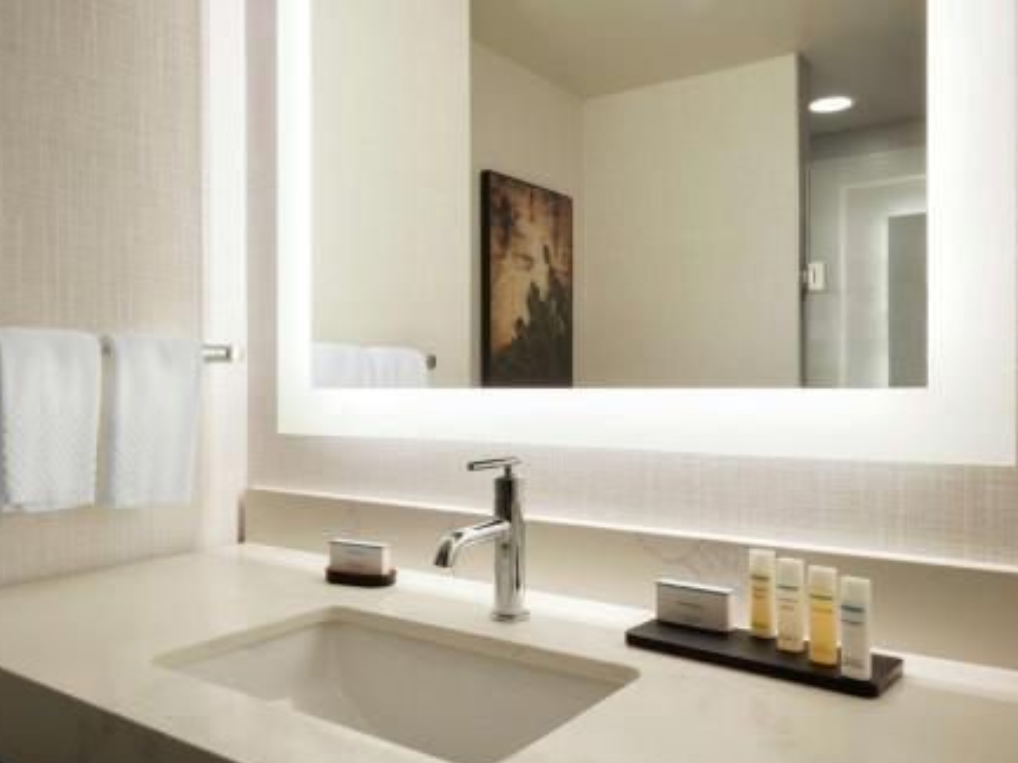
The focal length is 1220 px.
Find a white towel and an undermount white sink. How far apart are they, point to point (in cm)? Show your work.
White towel: at (41, 415), depth ~ 141.4 cm
Undermount white sink: at (408, 679), depth ~ 133.3 cm
Offset across the image ~ 51.6 cm
Depth offset = 141.4 - 133.3 = 8.1 cm
Total distance = sqrt(offset across the image**2 + depth offset**2) = sqrt(51.6**2 + 8.1**2) = 52.2 cm
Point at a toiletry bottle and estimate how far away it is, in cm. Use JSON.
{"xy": [856, 627], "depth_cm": 110.5}
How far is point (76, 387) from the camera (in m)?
1.46
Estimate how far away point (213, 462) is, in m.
1.74
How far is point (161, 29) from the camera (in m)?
1.68
